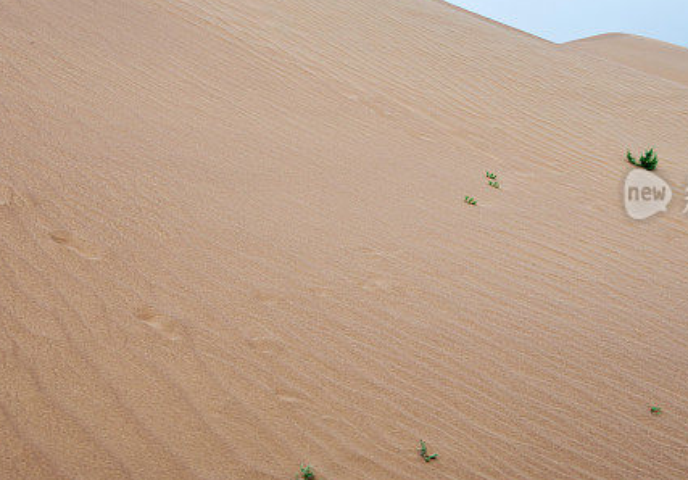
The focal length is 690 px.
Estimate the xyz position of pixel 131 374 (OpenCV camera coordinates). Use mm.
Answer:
(-1102, 691, 3635)

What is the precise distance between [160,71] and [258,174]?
2.29 meters

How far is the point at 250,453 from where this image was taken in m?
3.36

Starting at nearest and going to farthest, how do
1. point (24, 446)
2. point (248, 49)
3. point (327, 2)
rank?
point (24, 446)
point (248, 49)
point (327, 2)

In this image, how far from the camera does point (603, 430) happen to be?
13.1ft

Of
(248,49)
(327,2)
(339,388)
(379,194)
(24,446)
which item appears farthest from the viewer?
(327,2)

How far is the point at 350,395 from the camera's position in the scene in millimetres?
3877

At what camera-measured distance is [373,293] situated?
4848mm

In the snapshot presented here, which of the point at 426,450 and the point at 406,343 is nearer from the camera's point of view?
the point at 426,450

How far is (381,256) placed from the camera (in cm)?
535

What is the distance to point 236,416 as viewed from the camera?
3.55 metres

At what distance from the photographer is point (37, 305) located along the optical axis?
12.8ft

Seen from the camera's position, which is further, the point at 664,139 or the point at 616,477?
the point at 664,139

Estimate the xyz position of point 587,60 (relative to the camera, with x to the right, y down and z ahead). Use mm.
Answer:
(4590, -3402, 12916)

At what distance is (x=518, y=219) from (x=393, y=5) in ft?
24.3

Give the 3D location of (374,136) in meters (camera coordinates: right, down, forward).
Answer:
(0.34, -1.18, 7.73)

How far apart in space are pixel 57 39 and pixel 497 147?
16.9ft

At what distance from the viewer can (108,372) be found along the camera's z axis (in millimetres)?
3605

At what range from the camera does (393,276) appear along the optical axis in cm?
512

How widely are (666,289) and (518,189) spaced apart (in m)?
1.96

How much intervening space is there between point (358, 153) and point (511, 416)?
150 inches

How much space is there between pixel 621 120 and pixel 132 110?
699cm

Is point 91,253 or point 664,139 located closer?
point 91,253
